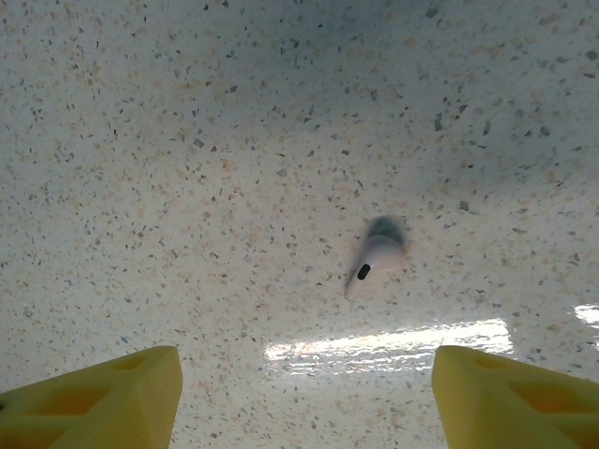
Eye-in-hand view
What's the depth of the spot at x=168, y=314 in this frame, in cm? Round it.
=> 19cm.
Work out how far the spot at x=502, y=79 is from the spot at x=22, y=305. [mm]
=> 278mm.
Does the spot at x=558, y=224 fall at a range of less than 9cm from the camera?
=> No.
